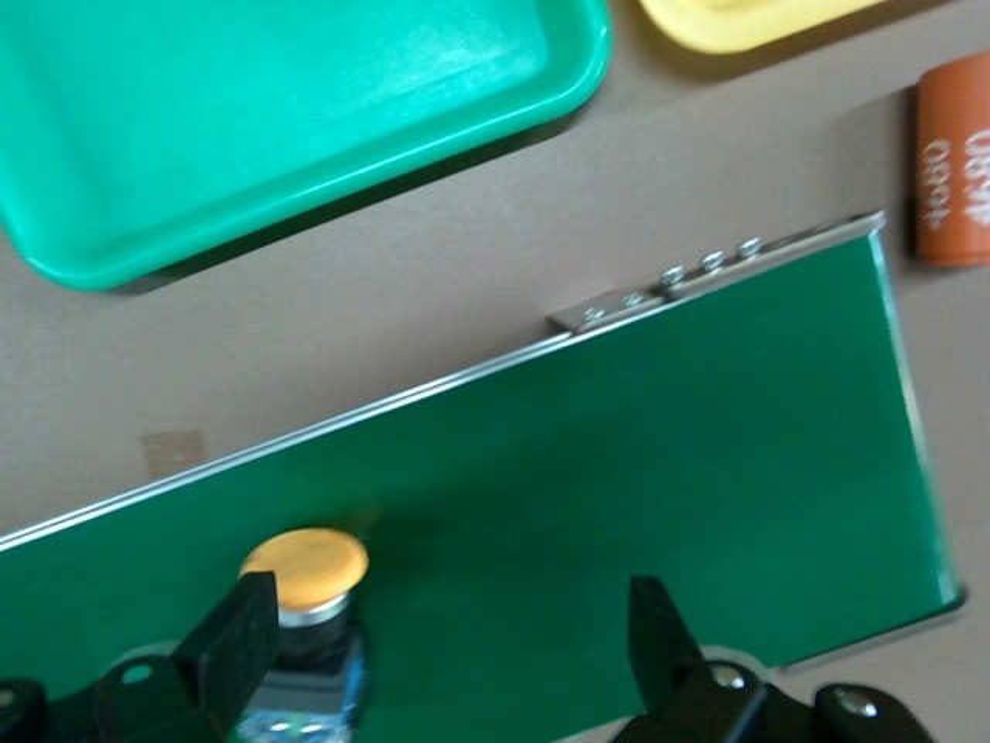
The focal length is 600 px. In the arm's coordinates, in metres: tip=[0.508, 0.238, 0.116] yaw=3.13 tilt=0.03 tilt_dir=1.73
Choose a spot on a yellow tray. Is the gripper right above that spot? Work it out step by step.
Yellow tray: pixel (713, 27)
Going straight down, the gripper lands at: (466, 518)
Gap right in the image ≈ 0.097 m
Gap up in the image ≈ 0.180 m
Image right, in the arm's axes = (cos(yaw), sin(yaw)) = (cos(3.13), sin(3.13)) = (-1.000, 0.012)
Image up, in the arm's axes = (-sin(yaw), cos(yaw)) = (-0.012, -1.000)
Move = gap right * image right + gap up * image up = 0.097 * (-1.000, 0.012) + 0.180 * (-0.012, -1.000) = (-0.099, -0.179) m
Target = tip + move = (0.508, 0.238) + (-0.099, -0.179) = (0.409, 0.059) m
Distance to move = sqrt((-0.099)^2 + (-0.179)^2) = 0.205 m
Lined up (within 0.02 m)? 0.205 >= 0.02, so no
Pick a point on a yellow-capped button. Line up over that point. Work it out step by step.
Yellow-capped button: pixel (317, 564)
Going straight down, the gripper lands at: (466, 518)
Gap right in the image ≈ -0.048 m
Gap up in the image ≈ -0.007 m
Image right, in the arm's axes = (cos(yaw), sin(yaw)) = (cos(3.13), sin(3.13)) = (-1.000, 0.012)
Image up, in the arm's axes = (-sin(yaw), cos(yaw)) = (-0.012, -1.000)
Move = gap right * image right + gap up * image up = -0.048 * (-1.000, 0.012) + (-0.007) * (-0.012, -1.000) = (0.048, 0.006) m
Target = tip + move = (0.508, 0.238) + (0.048, 0.006) = (0.556, 0.244) m
Distance to move = sqrt(0.048^2 + 0.006^2) = 0.048 m
Lined up before the move (within 0.02 m)? 0.048 >= 0.02, so no
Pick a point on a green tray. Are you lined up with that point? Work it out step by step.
Green tray: pixel (170, 127)
Going straight down, the gripper lands at: (466, 518)
Gap right in the image ≈ -0.126 m
Gap up in the image ≈ 0.152 m
Image right, in the arm's axes = (cos(yaw), sin(yaw)) = (cos(3.13), sin(3.13)) = (-1.000, 0.012)
Image up, in the arm's axes = (-sin(yaw), cos(yaw)) = (-0.012, -1.000)
Move = gap right * image right + gap up * image up = -0.126 * (-1.000, 0.012) + 0.152 * (-0.012, -1.000) = (0.124, -0.154) m
Target = tip + move = (0.508, 0.238) + (0.124, -0.154) = (0.632, 0.084) m
Distance to move = sqrt(0.124^2 + (-0.154)^2) = 0.198 m
Lined up (within 0.02 m)? 0.198 >= 0.02, so no
